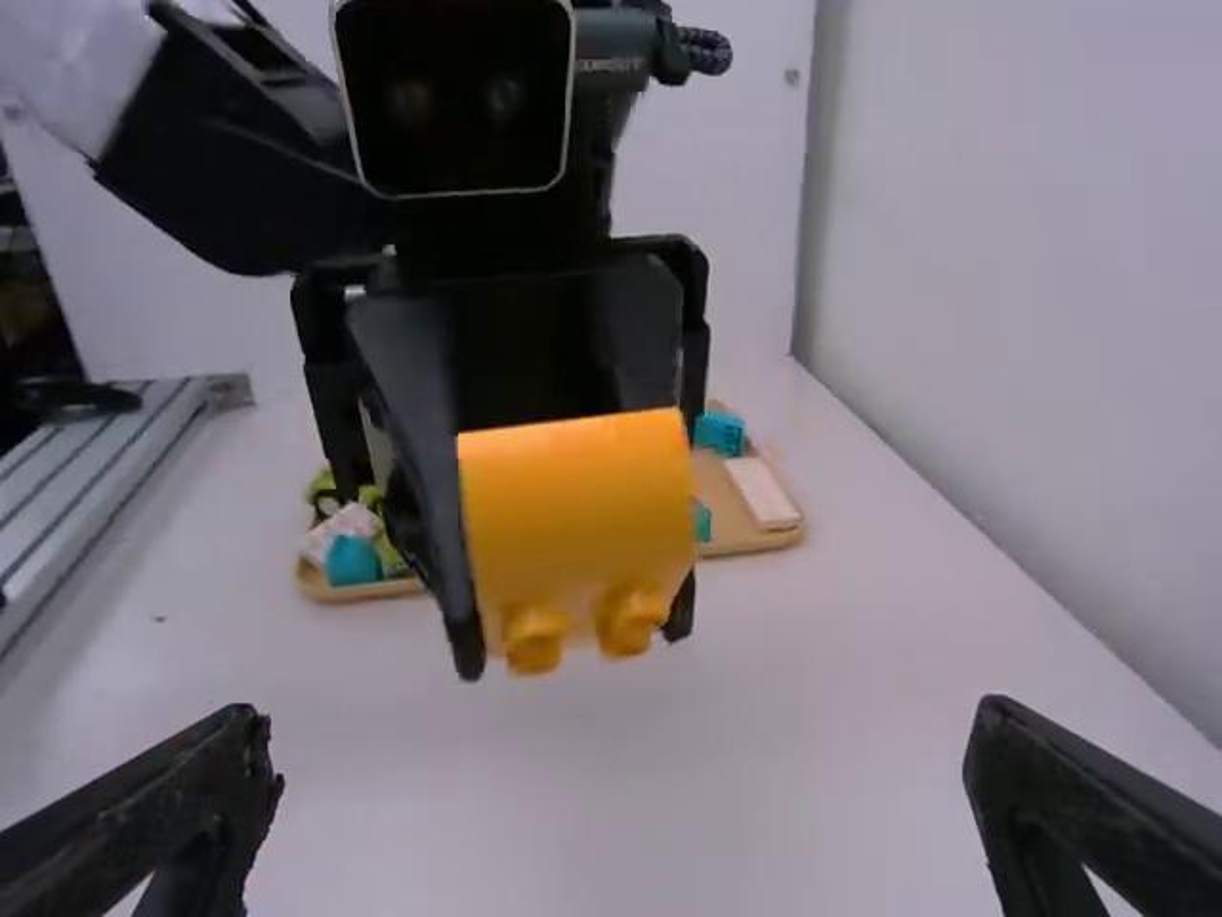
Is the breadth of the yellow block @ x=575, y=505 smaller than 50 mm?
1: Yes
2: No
1: Yes
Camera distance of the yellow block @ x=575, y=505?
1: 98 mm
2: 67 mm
1: 98 mm
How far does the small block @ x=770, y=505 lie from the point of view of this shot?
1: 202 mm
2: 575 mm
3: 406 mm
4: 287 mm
2: 575 mm
